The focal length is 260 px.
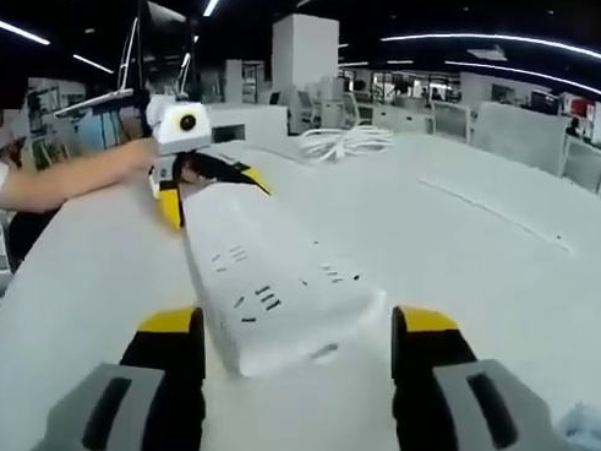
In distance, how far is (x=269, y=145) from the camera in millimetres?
605

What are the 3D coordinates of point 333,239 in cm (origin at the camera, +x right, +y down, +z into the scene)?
(3.1, 1.3, 24.0)

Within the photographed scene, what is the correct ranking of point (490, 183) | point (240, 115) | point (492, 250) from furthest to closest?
point (240, 115) > point (490, 183) > point (492, 250)

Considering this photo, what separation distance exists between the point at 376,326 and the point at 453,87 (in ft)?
17.229

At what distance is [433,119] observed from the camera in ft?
7.555

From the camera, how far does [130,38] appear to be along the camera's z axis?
512 mm

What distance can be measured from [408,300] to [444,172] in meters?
0.372

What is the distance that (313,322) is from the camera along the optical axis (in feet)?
0.414

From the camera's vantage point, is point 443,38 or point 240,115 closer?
point 240,115

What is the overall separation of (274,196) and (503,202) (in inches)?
13.89

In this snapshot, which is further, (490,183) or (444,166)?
(444,166)

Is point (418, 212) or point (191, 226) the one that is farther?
point (418, 212)

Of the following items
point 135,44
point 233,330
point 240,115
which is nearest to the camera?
point 233,330

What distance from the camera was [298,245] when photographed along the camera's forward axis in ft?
0.597

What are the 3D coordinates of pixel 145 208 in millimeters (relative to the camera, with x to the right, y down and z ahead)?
(-201, -17, 291)

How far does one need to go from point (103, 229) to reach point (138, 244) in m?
0.075

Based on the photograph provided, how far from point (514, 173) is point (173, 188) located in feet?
2.344

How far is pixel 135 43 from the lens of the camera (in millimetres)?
565

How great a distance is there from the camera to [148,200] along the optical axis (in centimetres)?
31.5

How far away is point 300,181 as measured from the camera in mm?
376

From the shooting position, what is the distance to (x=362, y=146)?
1.793 feet

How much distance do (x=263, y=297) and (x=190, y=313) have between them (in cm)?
4.7

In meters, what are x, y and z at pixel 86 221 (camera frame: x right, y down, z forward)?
(-0.284, 0.003, 0.256)
